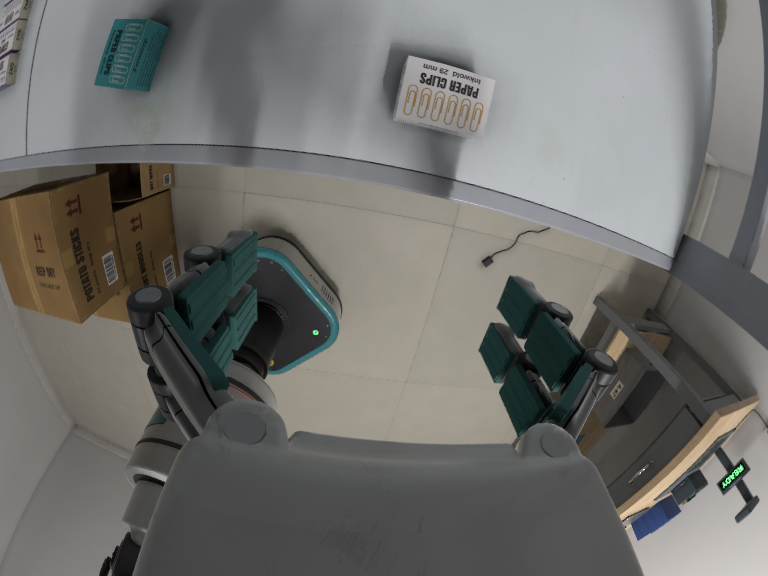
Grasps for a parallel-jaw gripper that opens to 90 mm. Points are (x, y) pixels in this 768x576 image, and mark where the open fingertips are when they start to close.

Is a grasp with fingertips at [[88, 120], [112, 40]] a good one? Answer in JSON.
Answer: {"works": false, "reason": "misses"}

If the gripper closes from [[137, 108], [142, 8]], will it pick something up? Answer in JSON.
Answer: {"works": true}

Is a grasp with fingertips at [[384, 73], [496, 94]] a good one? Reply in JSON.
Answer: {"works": true}

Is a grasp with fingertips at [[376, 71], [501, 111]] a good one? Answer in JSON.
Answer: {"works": true}

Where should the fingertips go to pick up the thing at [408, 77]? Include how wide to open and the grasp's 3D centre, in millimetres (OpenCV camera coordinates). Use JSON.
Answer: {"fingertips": [[428, 145], [448, 58]], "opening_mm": 61, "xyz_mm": [35, -117, 169]}

